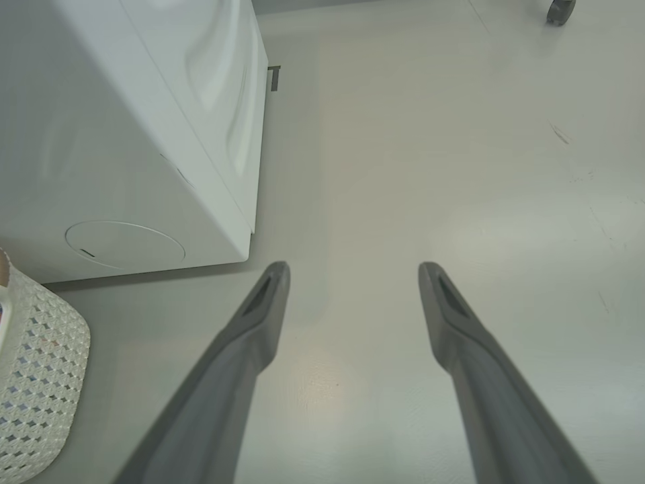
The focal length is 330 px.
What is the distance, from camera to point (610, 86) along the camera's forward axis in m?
0.539

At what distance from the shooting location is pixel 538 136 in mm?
494

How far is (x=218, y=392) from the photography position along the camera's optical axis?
0.065 meters

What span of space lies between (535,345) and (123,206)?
426 mm

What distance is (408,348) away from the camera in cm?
34.6

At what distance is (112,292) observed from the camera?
1.398ft

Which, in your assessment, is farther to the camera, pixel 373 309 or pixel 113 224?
pixel 373 309

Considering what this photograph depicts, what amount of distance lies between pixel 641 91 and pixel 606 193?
265 mm

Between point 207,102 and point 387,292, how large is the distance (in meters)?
0.273

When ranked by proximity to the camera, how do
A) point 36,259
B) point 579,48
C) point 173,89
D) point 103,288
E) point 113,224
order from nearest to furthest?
point 173,89 < point 113,224 < point 36,259 < point 103,288 < point 579,48

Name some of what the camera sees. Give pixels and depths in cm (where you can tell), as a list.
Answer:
- washer [78,101]: 21.2 cm
- small wheel [561,11]
- floor [514,202]: 43.4 cm
- basket [32,364]: 29.2 cm

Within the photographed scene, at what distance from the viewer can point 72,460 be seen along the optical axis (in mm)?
323

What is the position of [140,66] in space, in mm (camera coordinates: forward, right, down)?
(222, -116, -112)

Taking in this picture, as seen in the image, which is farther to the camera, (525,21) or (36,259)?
(525,21)

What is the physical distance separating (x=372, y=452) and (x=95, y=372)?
32.0 centimetres

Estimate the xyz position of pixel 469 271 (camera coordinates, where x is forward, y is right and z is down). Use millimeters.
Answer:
(387, 177, 36)

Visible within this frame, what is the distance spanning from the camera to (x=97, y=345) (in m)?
0.390

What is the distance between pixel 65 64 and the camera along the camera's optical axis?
0.193 meters
